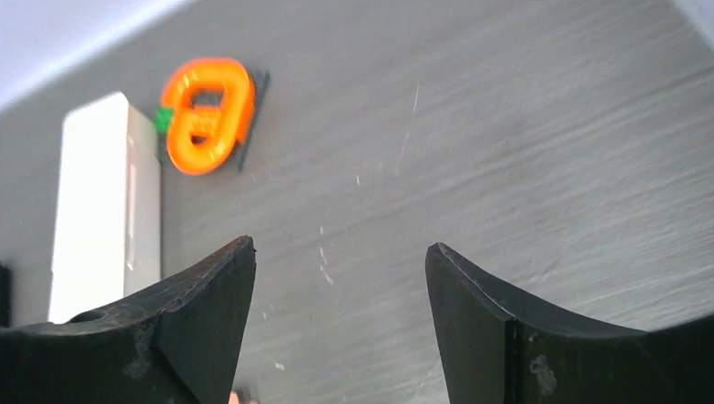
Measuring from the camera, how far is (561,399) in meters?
0.061

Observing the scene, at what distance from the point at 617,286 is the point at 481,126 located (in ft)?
0.573

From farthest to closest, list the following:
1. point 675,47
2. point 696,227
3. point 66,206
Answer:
1. point 66,206
2. point 675,47
3. point 696,227

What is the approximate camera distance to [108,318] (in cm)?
7.4

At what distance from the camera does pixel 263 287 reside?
39.6 cm

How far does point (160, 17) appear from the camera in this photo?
56.5cm

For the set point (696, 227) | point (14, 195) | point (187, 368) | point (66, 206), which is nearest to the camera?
point (187, 368)

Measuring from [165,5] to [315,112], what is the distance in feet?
1.085

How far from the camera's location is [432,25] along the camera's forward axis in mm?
422

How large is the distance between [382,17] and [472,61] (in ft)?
0.392

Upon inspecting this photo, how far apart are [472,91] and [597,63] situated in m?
0.111

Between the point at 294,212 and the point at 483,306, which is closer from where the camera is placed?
the point at 483,306

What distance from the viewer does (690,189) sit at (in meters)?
0.311

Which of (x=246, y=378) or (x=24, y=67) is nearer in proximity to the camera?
(x=246, y=378)

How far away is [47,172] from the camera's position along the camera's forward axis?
546mm

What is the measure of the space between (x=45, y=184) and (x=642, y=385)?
684mm

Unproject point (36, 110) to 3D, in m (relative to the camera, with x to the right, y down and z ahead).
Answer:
(-0.497, -0.142, 0.595)

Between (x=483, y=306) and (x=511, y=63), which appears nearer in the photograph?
(x=483, y=306)

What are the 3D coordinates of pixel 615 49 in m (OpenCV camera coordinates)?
(0.233, -0.138, 0.359)

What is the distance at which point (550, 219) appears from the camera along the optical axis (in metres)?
0.335

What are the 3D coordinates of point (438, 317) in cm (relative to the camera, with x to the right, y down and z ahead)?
(2.7, 3.8, 12.9)

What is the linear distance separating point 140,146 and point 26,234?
233mm

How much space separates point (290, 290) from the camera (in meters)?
0.387
